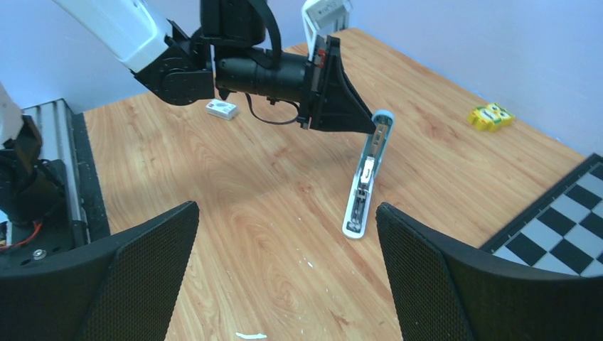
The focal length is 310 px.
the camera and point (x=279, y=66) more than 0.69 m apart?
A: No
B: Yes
A

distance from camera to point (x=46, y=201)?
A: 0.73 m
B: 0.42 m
B

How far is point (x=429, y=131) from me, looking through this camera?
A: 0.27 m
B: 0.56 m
B

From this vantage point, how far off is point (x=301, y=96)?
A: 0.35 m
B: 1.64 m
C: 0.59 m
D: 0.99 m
A

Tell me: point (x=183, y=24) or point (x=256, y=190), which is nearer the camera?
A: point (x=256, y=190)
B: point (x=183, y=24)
A

